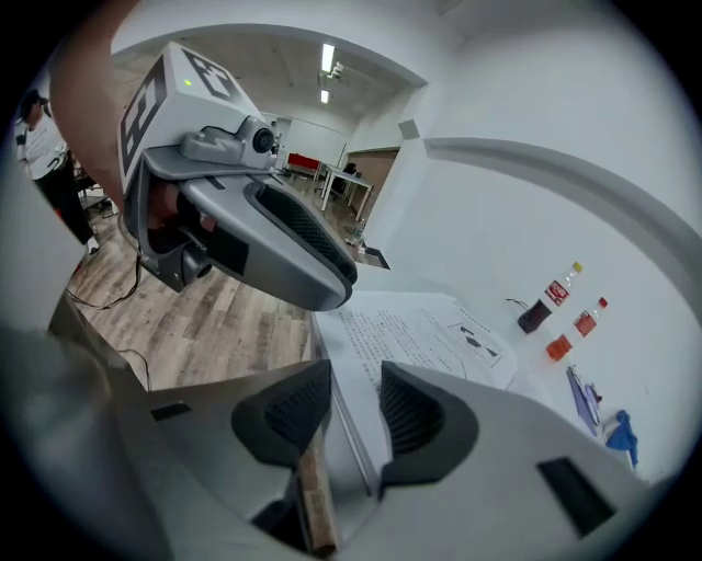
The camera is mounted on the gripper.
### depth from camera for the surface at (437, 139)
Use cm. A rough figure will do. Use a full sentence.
The surface at (437, 139) appears at a camera distance of 119 cm.

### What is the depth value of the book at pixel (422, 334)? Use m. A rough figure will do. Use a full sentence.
The book at pixel (422, 334) lies at roughly 0.17 m from the camera.

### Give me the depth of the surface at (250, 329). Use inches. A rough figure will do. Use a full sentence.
The camera is separated from the surface at (250, 329) by 34 in.

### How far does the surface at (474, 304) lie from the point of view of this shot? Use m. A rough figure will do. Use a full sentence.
The surface at (474, 304) lies at roughly 0.34 m from the camera.

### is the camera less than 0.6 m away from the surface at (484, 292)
no

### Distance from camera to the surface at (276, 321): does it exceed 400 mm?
yes

